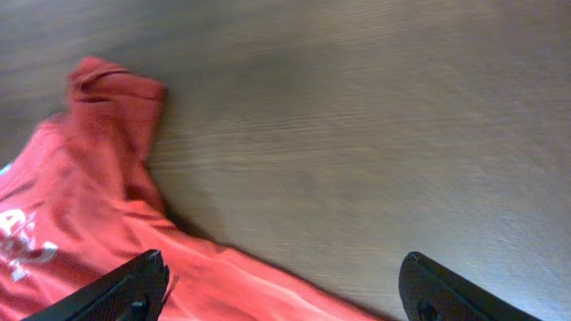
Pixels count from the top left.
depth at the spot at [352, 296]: 23 centimetres
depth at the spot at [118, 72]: 30 centimetres
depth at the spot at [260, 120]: 26 centimetres
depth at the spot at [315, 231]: 24 centimetres
